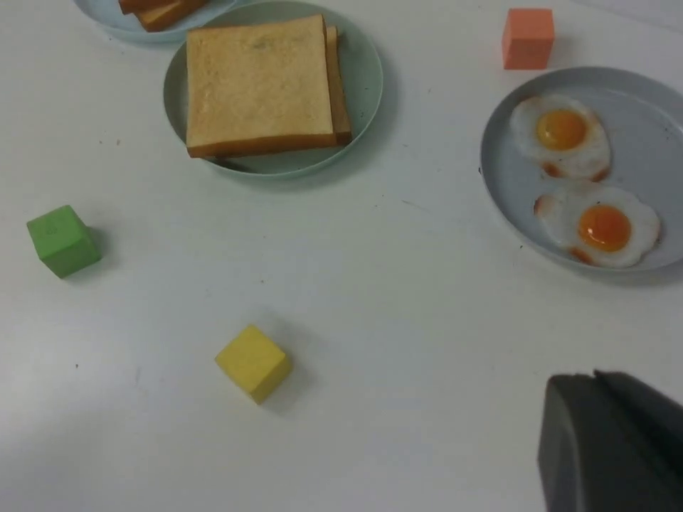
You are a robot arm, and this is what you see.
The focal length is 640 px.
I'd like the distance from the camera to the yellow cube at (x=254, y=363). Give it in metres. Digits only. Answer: 0.428
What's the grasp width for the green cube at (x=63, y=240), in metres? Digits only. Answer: 0.042
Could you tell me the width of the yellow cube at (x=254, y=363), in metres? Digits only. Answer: 0.045
